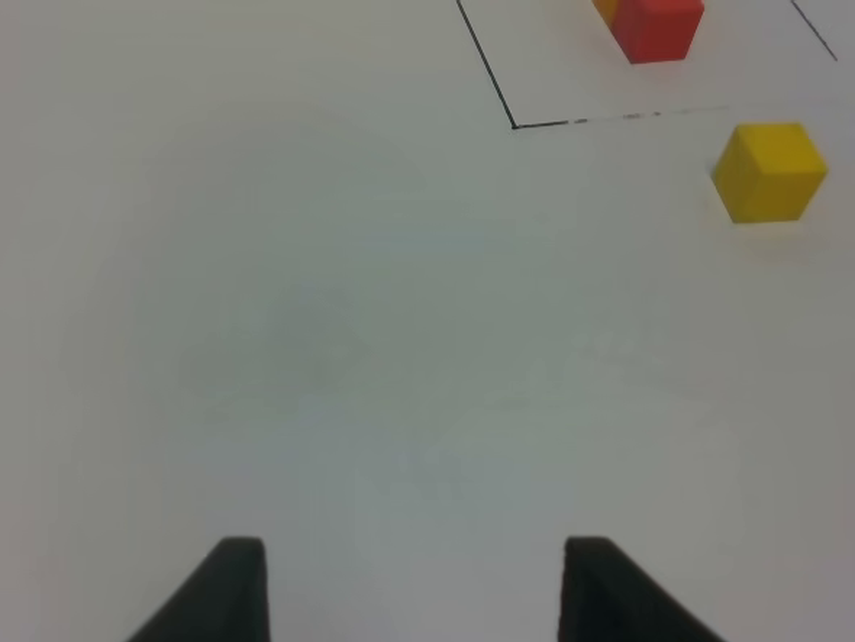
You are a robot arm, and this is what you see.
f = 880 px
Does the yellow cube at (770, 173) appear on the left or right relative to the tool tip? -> Right.
